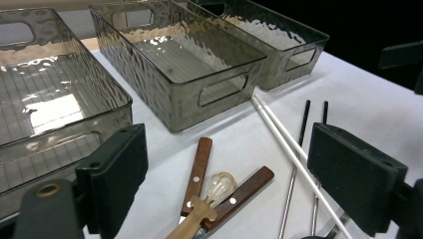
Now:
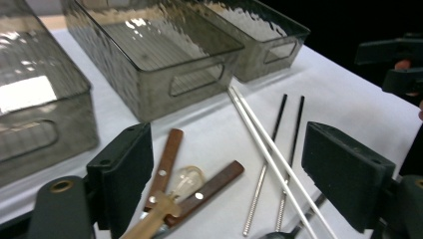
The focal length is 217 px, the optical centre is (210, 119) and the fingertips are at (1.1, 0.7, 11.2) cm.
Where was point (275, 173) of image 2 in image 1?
[305, 178]
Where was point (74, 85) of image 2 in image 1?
[113, 99]
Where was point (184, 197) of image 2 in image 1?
[218, 202]
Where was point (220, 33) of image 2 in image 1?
[242, 44]
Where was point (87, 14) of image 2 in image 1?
[120, 34]
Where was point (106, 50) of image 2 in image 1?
[138, 66]
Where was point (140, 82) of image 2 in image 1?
[172, 94]
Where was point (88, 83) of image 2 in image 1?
[128, 96]
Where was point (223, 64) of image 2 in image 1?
[247, 73]
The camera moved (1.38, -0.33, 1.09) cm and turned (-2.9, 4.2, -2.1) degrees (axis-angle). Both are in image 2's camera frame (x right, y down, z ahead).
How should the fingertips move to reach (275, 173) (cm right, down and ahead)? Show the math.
Match in image 1: (305, 178)
Lens distortion: small
With the camera's turn undone = (305, 178) rotated by (2.9, -4.2, 2.1) degrees = (284, 168)
Disparity in x = 284 − 275 = 9 px, too small to triangulate
Depth ≈ 24.7 cm
Right of the camera = (x − centre x) × depth ÷ focal length = (275 − 210) × 24.7 ÷ 217 = 7.4 cm
Down from the camera = (y − centre y) × depth ÷ focal length = (173 − 119) × 24.7 ÷ 217 = 6.1 cm
From the fingertips = (right, down, depth) − fingertips = (7.4, 6.1, 24.7) − (1.1, 0.7, 11.2) = (6.3, 5.4, 13.5) cm
Is that point where the fingertips would close? no
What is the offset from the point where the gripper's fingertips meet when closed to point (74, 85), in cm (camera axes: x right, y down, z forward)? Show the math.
Match in image 1: (113, 99)
Lens distortion: small
With the camera's turn undone = (113, 99) rotated by (2.9, -4.2, 2.1) degrees = (94, 83)
Disparity in x = 94 − 74 = 20 px
Pixels from centre = 94 − 210 = -116 px
Depth = (focal length × move right − pixels from centre × move ahead) ÷ disparity = (217 × 1.38 − (-116) × 1.09) ÷ 20 = (299.46 − (-126.44)) ÷ 20 = 425.9 ÷ 20 = 21.3 cm
Right of the camera = (x − centre x) × depth ÷ focal length = (74 − 210) × 21.3 ÷ 217 = -13.3 cm
Down from the camera = (y − centre y) × depth ÷ focal length = (85 − 119) × 21.3 ÷ 217 = -3.3 cm
From the fingertips = (right, down, depth) − fingertips = (-13.3, -3.3, 21.3) − (1.1, 0.7, 11.2) = (-14.4, -4.0, 10.1) cm
Is that point where the fingertips would close? no
